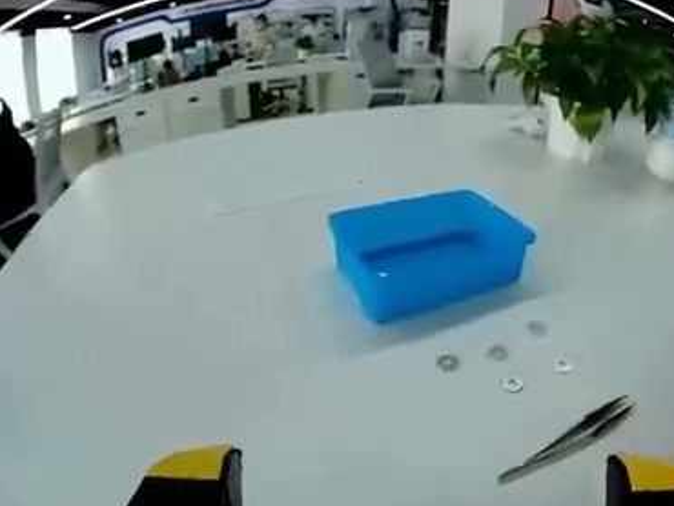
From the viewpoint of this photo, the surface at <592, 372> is 25 cm away.
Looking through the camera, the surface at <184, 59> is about 338 cm away.
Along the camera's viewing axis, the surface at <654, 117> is 50 cm out.
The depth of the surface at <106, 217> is 61 cm.
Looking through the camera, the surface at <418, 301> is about 32 cm away.
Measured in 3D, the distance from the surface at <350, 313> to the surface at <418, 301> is 6 cm.
